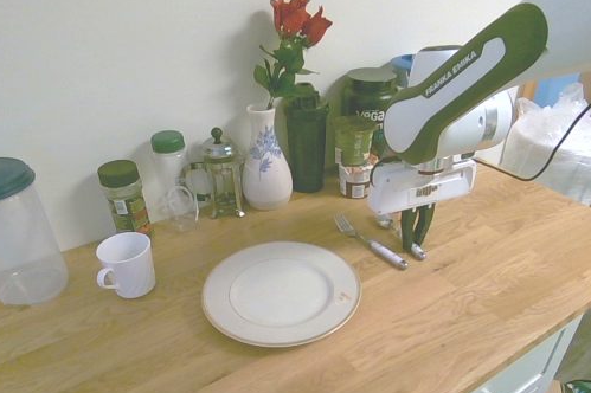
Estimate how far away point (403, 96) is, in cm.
59.4
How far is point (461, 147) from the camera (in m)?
0.619
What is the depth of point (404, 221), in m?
0.834
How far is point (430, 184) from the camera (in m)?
0.785
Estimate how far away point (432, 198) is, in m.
0.804
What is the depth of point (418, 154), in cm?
60.1
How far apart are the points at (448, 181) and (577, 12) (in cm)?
39.2
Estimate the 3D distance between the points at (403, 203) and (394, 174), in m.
0.060
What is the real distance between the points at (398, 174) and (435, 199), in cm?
10.3
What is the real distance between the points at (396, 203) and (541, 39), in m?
0.366
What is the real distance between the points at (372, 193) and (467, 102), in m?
0.270
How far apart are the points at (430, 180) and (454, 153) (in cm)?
15.8
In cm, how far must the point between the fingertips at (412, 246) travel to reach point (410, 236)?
3.9
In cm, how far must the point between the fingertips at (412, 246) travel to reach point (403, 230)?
4.4
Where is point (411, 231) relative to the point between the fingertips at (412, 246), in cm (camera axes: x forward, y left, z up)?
-3.8, 1.1, 2.7
